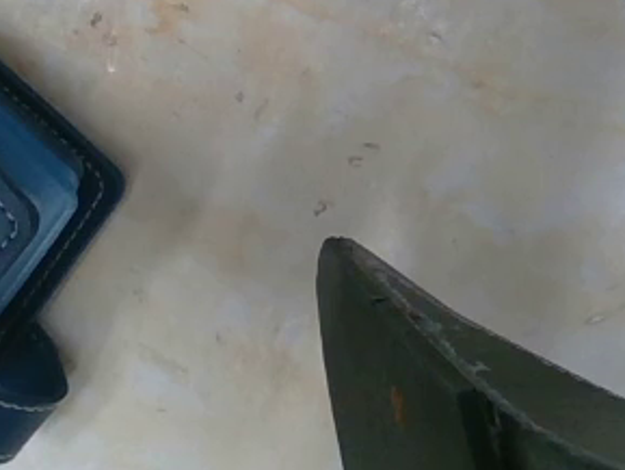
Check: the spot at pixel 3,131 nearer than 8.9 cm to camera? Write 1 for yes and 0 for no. 0
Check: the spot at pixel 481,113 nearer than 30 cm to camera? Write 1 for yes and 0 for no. 1
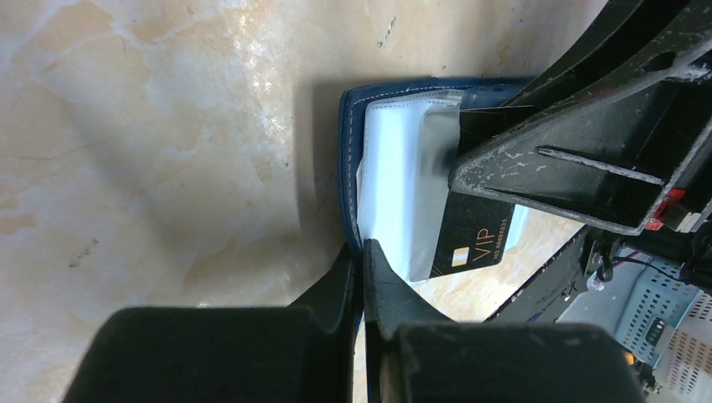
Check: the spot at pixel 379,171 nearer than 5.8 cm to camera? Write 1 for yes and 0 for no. 0
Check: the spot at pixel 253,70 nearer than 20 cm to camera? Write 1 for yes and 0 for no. 1
